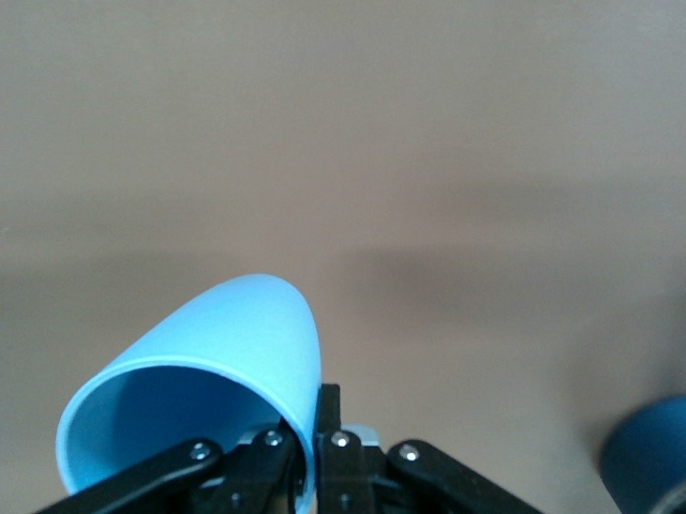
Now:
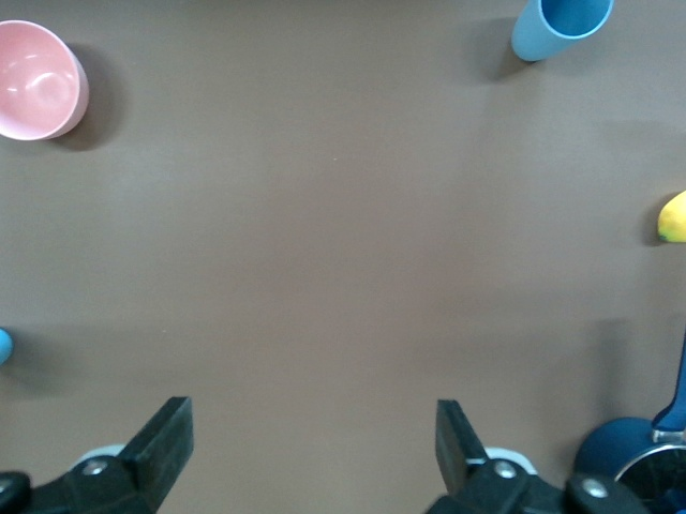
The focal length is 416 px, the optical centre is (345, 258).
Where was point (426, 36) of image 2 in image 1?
out of view
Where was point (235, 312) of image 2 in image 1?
[109, 207]
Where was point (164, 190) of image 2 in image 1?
out of view
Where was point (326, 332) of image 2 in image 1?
[257, 247]
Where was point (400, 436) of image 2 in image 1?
[365, 397]
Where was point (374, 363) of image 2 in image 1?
[332, 298]
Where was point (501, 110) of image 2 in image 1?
out of view
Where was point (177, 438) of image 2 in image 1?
on the gripper
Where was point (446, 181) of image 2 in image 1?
out of view
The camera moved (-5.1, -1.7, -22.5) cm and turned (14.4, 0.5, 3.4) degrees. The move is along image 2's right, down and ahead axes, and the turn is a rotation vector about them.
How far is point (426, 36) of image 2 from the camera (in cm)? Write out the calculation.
Match in image 1: out of view, so can't triangulate
Estimated depth ≈ 52.7 cm
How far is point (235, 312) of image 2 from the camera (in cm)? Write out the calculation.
Match in image 1: (109, 207)
Lens distortion: small
With the camera's turn undone = (109, 207) rotated by (-14.4, -0.5, -3.4) degrees = (103, 326)
Disparity in x = 103 - 235 = -132 px
Pixels from centre = 103 - 345 = -242 px
Depth = (focal length × move right - pixels from centre × move ahead) / disparity = (416 × (-5.1) - (-242) × (-22.5)) / (-132) = (-2121.6 - 5445) / (-132) = -7566.6 / (-132) = 57.3 cm
